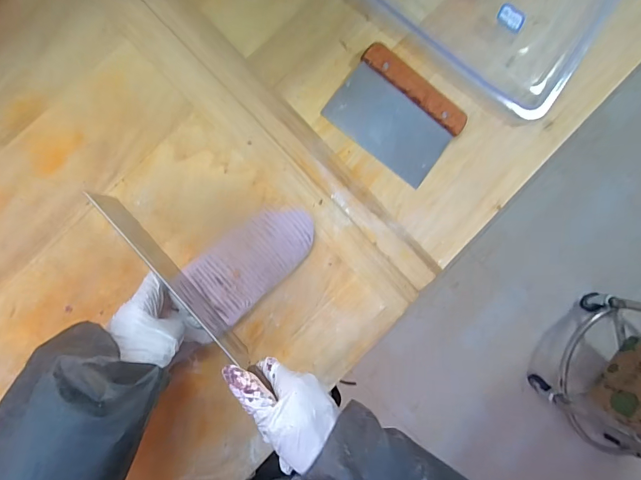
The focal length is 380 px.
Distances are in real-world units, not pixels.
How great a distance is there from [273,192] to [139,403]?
25.2 centimetres

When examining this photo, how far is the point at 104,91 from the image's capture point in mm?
388

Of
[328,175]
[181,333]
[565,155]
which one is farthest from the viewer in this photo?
[565,155]

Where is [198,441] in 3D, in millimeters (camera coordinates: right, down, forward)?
(-138, 226, 420)

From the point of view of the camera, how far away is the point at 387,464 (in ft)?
0.885

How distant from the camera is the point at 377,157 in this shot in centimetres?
46.9

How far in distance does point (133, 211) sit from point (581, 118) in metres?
0.565

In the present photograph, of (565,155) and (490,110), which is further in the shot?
(565,155)

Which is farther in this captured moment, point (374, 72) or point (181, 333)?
point (374, 72)

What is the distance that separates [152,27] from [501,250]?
54.57 inches

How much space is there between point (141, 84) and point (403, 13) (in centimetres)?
32.1

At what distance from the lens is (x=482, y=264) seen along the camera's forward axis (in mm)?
1453

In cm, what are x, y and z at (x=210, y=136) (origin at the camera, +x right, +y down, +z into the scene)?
(-12.4, -11.6, 41.7)

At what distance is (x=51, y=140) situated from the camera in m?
0.377

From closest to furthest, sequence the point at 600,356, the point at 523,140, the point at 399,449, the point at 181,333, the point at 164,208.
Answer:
1. the point at 399,449
2. the point at 181,333
3. the point at 164,208
4. the point at 523,140
5. the point at 600,356

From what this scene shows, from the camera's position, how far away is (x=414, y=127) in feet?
1.540

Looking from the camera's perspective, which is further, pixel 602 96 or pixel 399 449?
pixel 602 96

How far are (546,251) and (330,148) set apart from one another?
1.291 metres

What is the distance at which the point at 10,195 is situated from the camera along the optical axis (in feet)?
1.208

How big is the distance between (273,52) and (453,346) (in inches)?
49.48

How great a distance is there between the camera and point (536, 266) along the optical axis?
1.462m

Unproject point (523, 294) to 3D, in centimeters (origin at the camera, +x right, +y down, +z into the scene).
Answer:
(72.1, 19.7, 146.2)

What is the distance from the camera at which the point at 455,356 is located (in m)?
1.415
